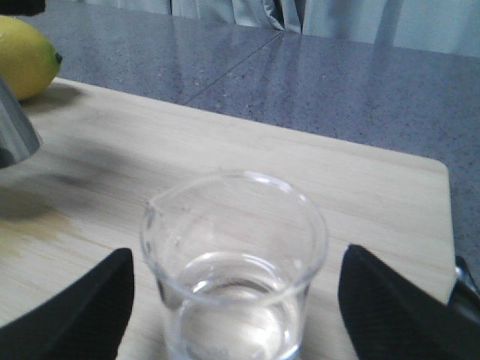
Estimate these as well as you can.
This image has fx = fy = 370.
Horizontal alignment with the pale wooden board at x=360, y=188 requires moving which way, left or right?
Right.

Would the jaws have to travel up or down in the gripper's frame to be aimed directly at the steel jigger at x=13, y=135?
Up.

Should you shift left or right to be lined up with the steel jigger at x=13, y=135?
Left.

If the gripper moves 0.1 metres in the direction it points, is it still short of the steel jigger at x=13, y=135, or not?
No.

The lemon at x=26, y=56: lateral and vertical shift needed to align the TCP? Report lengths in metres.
Left 0.150 metres and up 0.056 metres.

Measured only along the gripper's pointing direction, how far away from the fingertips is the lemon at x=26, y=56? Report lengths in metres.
0.175 metres.

